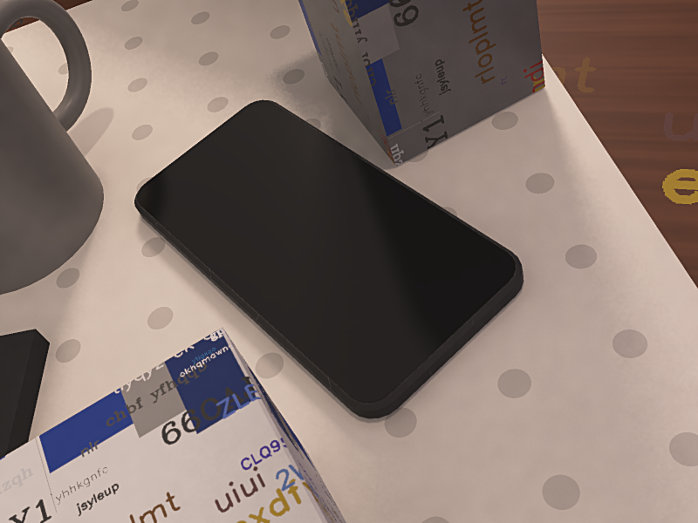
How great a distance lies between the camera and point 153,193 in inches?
13.38

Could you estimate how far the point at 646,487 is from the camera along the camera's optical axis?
0.741 ft

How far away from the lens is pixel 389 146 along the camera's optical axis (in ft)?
1.037

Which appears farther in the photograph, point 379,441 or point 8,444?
point 8,444

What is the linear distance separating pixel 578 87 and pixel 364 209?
0.326ft

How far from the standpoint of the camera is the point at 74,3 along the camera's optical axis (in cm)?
47.1

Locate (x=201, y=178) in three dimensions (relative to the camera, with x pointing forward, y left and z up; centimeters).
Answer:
(33.8, 5.9, 3.4)

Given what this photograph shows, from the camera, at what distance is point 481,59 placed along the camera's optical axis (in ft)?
1.006

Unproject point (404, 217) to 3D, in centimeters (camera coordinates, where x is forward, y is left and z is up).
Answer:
(29.7, -2.0, 1.6)

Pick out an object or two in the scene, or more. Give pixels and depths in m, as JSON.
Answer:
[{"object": "phone", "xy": [330, 254], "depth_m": 0.295}]

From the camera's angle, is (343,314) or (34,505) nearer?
(34,505)

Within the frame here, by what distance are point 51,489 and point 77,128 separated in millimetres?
245

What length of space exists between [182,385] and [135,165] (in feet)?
0.636

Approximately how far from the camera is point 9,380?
29.5 cm

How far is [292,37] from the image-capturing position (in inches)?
15.56

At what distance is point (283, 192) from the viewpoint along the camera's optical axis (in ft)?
1.051

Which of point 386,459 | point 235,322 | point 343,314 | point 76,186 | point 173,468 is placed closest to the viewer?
point 173,468

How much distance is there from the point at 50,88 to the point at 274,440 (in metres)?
0.305
